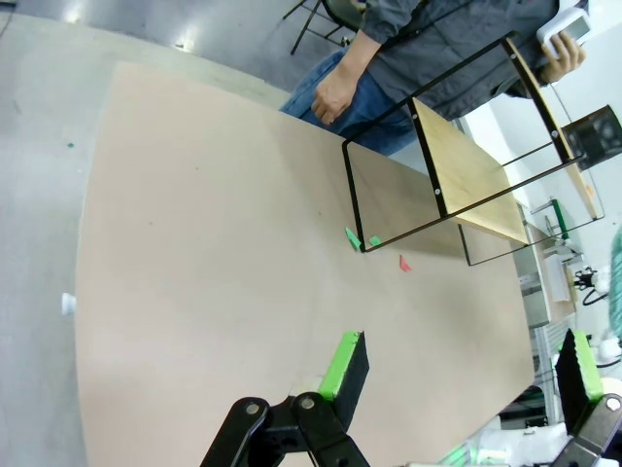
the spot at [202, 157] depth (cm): 43.9
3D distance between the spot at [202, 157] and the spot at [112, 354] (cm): 27.7
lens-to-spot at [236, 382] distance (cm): 36.7
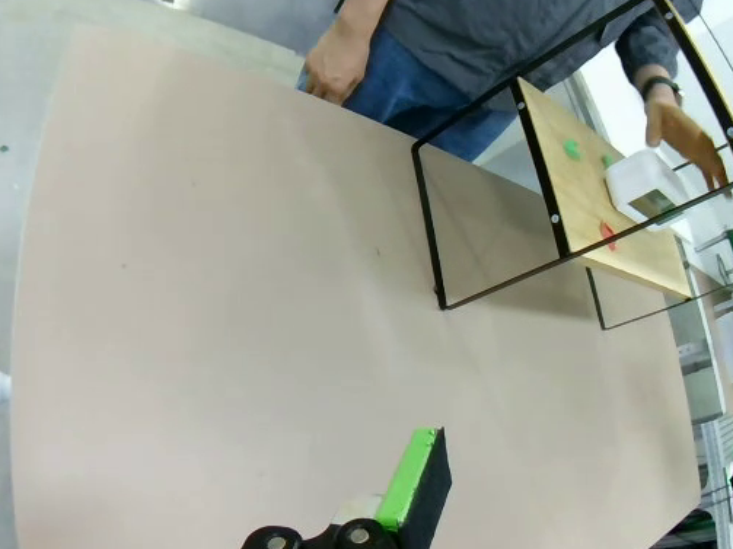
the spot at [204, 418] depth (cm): 36.2
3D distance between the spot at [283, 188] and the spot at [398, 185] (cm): 17.0
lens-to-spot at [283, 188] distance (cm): 50.7
